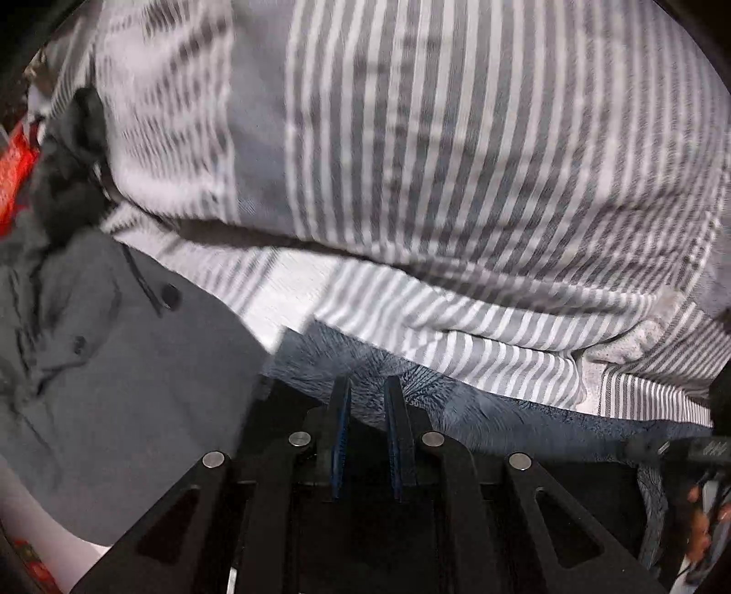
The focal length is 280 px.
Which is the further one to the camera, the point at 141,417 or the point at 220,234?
the point at 220,234

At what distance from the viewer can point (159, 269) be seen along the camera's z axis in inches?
9.06

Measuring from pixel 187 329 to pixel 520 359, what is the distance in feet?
0.92

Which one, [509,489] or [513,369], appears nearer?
[509,489]

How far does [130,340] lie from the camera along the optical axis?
0.20 m

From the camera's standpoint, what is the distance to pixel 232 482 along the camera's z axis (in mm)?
57

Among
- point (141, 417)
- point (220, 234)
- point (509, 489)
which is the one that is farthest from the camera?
point (220, 234)

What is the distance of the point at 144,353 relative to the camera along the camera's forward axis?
0.643 feet

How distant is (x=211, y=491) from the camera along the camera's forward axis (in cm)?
4.8

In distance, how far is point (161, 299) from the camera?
0.714 ft

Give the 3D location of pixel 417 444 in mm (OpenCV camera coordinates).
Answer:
(15, 40, 75)

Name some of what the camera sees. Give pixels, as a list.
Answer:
- grey-and-white striped bedsheet [457,160]

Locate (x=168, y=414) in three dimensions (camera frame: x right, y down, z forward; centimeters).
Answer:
(-16.3, 8.8, 17.8)

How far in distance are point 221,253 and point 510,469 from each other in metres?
0.27

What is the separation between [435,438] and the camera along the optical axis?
75mm

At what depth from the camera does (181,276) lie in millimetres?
229

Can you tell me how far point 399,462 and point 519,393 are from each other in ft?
0.60

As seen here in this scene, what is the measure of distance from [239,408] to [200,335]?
0.07 metres
